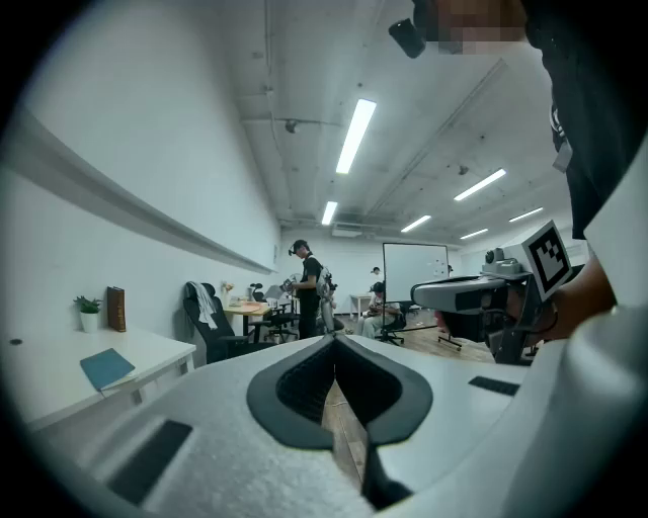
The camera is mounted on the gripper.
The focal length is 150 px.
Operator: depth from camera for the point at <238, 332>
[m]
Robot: It's 2.25 meters away.
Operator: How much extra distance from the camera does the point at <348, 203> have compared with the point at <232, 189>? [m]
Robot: That's about 2.62 meters.
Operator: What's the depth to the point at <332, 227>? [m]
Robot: That's 5.33 meters.
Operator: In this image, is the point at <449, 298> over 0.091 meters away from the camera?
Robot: yes
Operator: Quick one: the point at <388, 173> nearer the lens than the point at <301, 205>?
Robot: yes
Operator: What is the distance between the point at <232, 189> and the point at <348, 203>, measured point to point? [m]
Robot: About 3.28 meters, straight-line.
